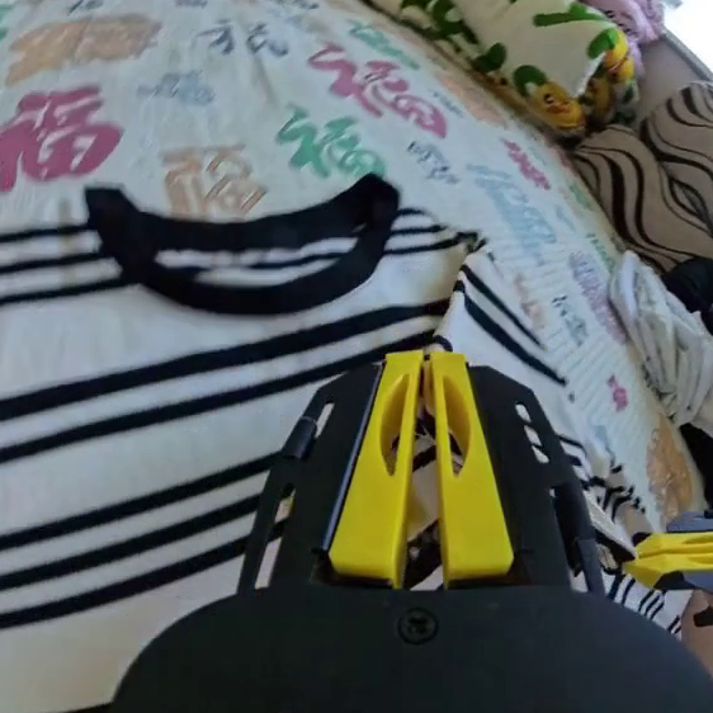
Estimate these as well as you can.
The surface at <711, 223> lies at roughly 0.585 m from the camera.
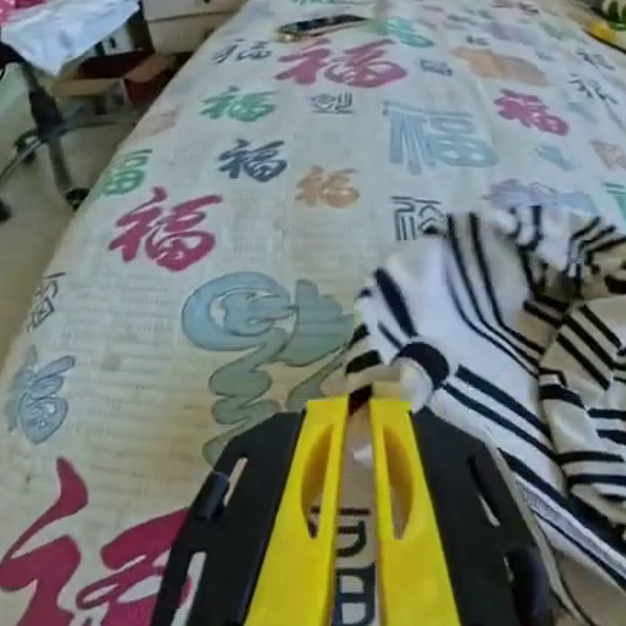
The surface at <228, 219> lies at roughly 0.468 m from the camera.
